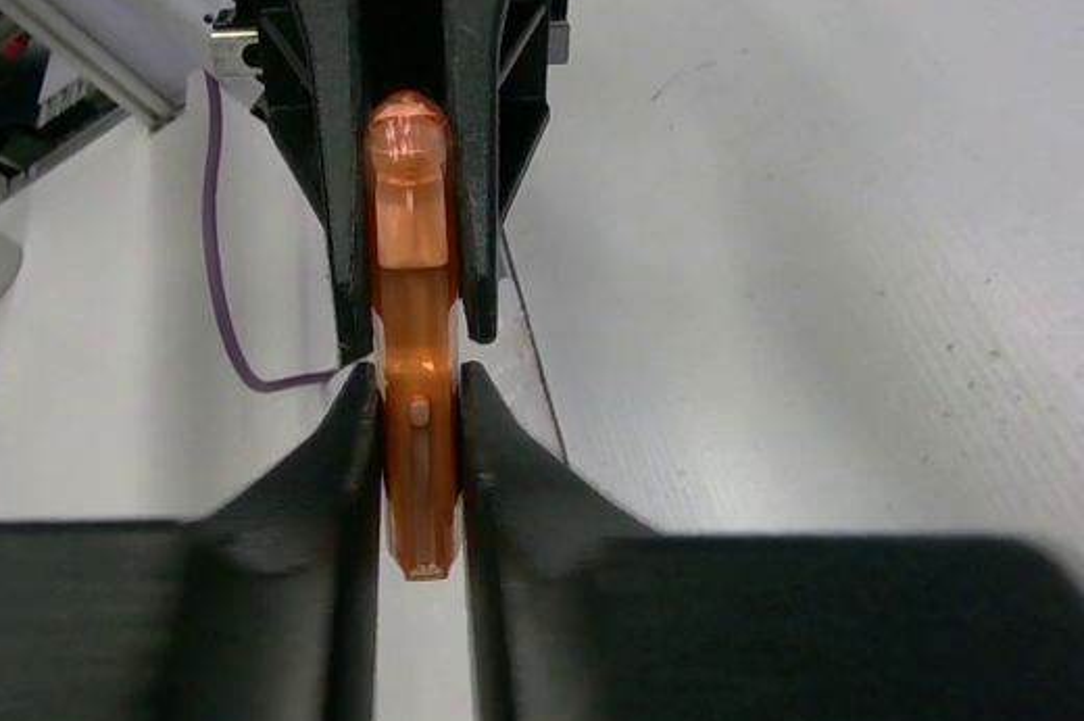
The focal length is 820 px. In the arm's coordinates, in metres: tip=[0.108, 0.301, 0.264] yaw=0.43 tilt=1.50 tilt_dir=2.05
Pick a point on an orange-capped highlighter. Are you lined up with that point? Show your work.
Orange-capped highlighter: at (409, 148)
Where the gripper would land if it went straight down: (425, 359)
Offset right in the image ≈ 0.025 m
Offset up in the image ≈ 0.005 m
Image right, in the arm's axes = (cos(yaw), sin(yaw)) = (cos(0.43), sin(0.43)) = (0.909, 0.417)
Image up, in the arm's axes = (-sin(yaw), cos(yaw)) = (-0.417, 0.909)
Move = offset right × image right + offset up × image up = 0.025 × (0.909, 0.417) + 0.005 × (-0.417, 0.909) = (0.021, 0.015) m
New position = tip + move = (0.108, 0.301) + (0.021, 0.015) = (0.129, 0.316) m
Distance to move = √(0.021² + 0.015²) = 0.026 m
Lined up (within 0.02 m)? 0.026 ≥ 0.02, so no
